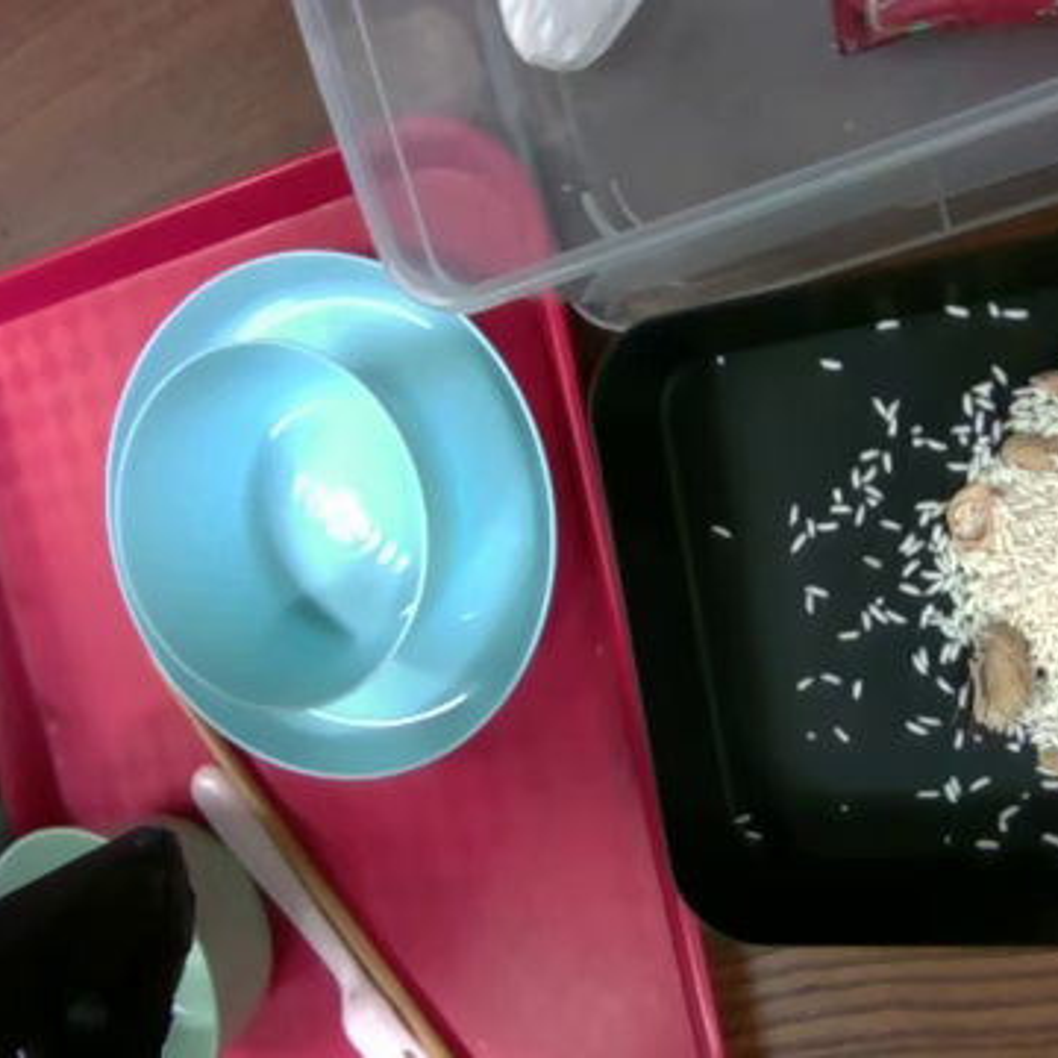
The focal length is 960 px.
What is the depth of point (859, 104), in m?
0.28
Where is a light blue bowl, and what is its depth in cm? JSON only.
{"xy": [318, 304], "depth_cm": 33.2}
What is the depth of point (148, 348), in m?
0.34
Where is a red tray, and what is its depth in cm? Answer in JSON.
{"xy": [489, 853], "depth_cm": 35.0}
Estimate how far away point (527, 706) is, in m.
0.34
